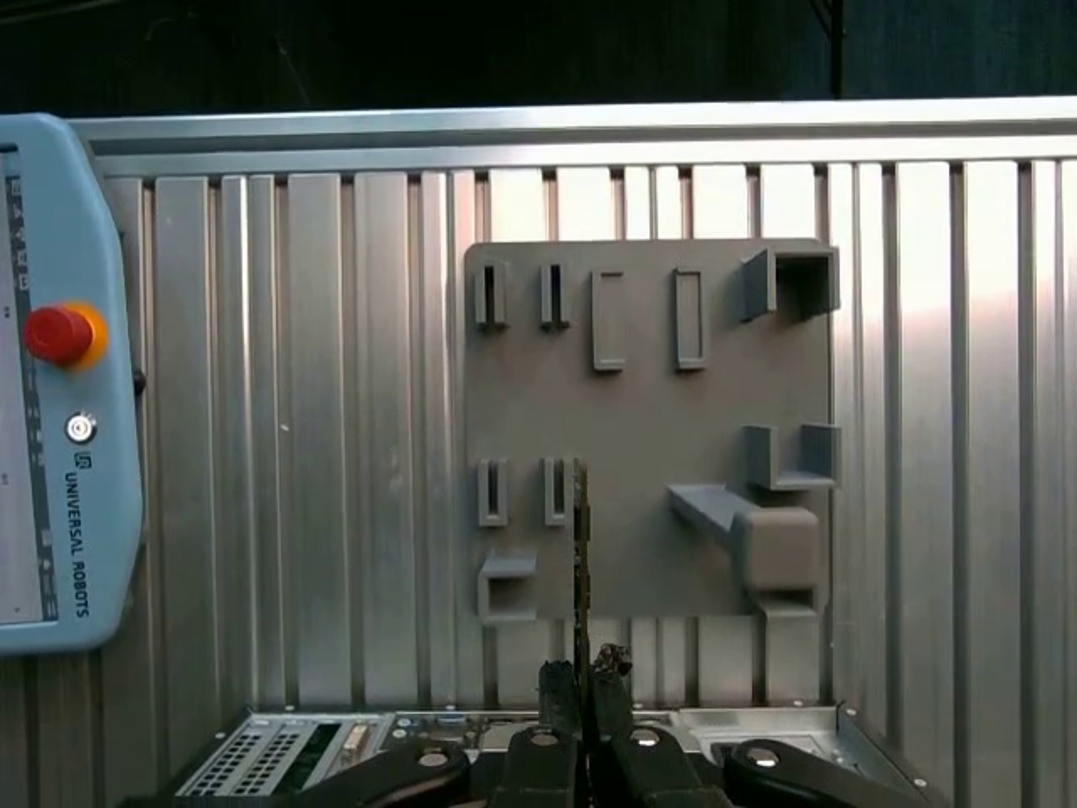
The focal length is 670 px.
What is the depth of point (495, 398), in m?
0.382
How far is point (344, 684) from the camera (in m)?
0.389
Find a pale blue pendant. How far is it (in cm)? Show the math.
Pixel: (51, 423)
Opposite edges: (71, 128), (71, 650)
Size in the image = 650 - 128 = 522 px
Actual size: about 28.4 cm
Distance from the camera = focal length * actual size / size in the image = 670 * 28.4 / 522 = 36.5 cm
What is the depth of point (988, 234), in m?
0.384
